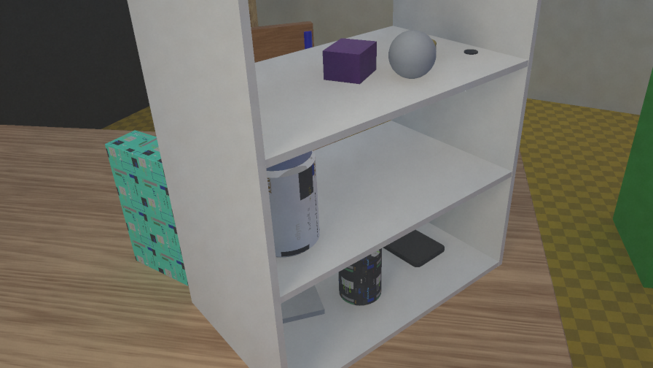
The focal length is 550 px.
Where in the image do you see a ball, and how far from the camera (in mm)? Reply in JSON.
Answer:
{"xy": [412, 54], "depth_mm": 635}

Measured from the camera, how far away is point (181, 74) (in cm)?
56.7

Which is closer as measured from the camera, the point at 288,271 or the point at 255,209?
the point at 255,209

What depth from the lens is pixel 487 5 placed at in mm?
736

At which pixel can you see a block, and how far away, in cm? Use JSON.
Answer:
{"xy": [350, 60], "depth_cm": 65.5}

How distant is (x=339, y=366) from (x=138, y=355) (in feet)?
0.904

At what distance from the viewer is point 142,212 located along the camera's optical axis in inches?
33.56

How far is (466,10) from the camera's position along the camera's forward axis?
76.6cm

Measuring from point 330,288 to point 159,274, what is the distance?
0.286 meters

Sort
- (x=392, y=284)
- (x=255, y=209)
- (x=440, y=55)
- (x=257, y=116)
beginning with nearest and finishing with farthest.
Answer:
(x=257, y=116)
(x=255, y=209)
(x=440, y=55)
(x=392, y=284)

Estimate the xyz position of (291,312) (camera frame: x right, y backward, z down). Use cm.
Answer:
(-5.0, -79.0, 18.2)

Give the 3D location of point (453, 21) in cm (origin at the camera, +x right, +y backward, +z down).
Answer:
(18.1, -79.0, -23.1)

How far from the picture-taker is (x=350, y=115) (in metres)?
0.586

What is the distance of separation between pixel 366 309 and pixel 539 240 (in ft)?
1.129

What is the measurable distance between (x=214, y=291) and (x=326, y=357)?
170 millimetres

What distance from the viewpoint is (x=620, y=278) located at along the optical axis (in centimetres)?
197.3

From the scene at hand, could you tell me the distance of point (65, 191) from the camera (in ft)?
3.770

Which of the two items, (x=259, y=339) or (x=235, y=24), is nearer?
(x=235, y=24)

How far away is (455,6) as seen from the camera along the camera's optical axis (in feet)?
2.555
